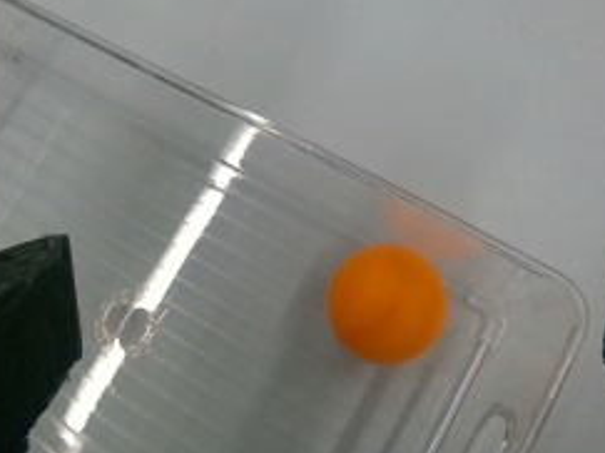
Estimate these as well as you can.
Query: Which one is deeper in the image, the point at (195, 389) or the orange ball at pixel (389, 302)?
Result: the point at (195, 389)
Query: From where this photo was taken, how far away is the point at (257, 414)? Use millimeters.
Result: about 212 mm
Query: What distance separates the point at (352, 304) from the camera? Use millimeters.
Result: about 178 mm
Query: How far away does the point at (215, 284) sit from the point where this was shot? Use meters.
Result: about 0.222 m
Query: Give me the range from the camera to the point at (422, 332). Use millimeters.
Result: about 174 mm
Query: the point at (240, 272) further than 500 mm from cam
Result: no
